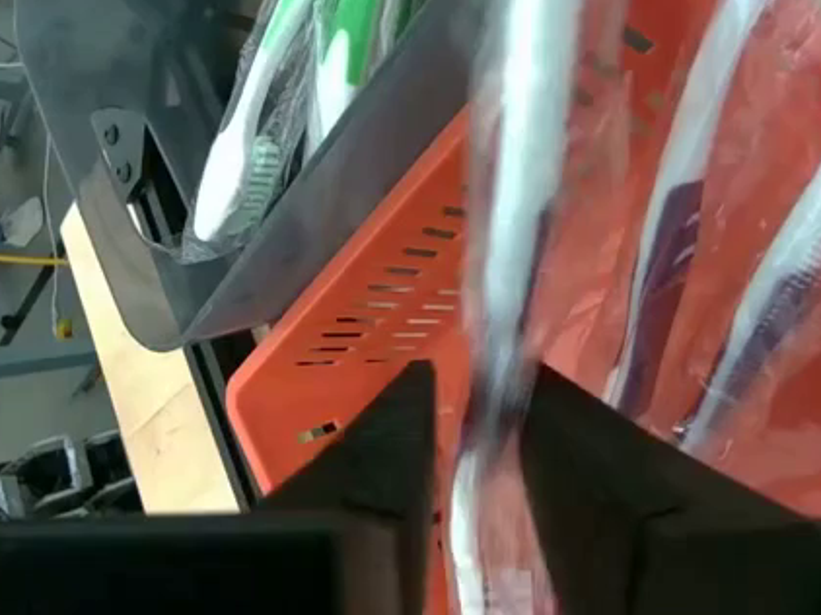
Looking at the image, is the toothbrush @ (244, 166) situated on the gripper's left or right? Answer: Left
Is the orange basket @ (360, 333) to the gripper's left or to its right? Answer: Left
What's the approach-axis offset to the orange basket from the fingertips in centimetres? Answer: Approximately 5.5 cm
What's the distance from my viewpoint to the toothbrush @ (244, 166) in centimetres? Answer: Approximately 16.4 cm
In the camera on the hand, the toothbrush @ (244, 166) is how much up or down from the gripper center line in centimetres? Answer: 2.5 cm up
